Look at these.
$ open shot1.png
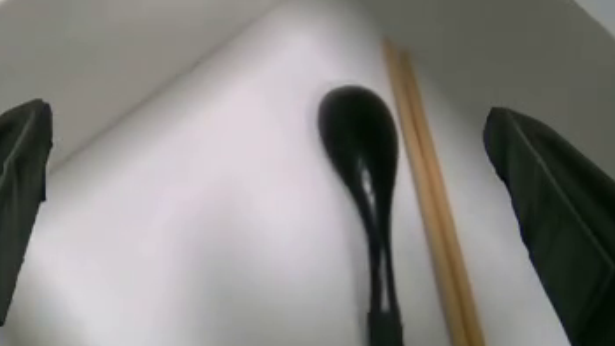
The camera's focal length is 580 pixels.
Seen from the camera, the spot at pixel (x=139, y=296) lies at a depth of 295 millimetres.
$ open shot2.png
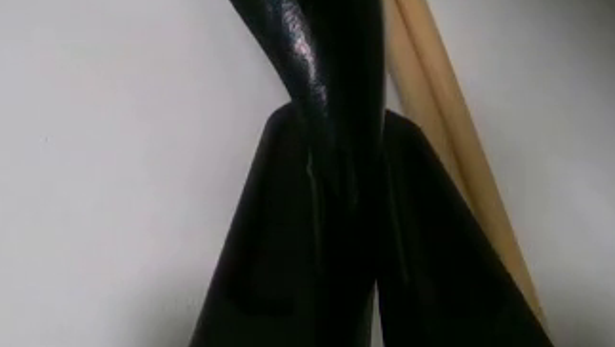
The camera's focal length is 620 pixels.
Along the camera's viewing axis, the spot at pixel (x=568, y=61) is 164 millimetres out.
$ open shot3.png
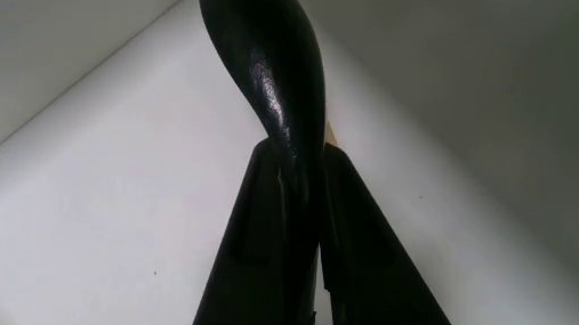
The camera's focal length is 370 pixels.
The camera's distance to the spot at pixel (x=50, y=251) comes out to 193 millimetres.
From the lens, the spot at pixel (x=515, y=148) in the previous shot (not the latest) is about 161 millimetres away.
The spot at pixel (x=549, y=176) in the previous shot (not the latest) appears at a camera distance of 161 millimetres.
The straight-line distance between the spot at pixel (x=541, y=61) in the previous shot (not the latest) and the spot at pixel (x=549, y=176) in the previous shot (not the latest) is 30 millimetres.
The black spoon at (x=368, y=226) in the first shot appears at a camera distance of 298 millimetres.
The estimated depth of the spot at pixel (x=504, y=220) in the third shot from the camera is 209 millimetres.
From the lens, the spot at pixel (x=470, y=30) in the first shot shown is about 334 millimetres away.
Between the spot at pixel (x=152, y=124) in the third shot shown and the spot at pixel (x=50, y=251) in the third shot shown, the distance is 87 millimetres.
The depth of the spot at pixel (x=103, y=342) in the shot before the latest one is 153 millimetres.
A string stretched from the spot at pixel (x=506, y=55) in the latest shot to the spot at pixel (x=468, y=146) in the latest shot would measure 63 millimetres.
